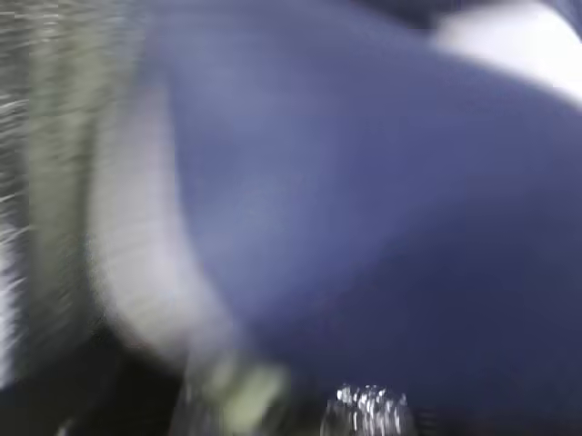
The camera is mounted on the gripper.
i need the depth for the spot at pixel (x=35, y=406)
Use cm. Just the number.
6.1
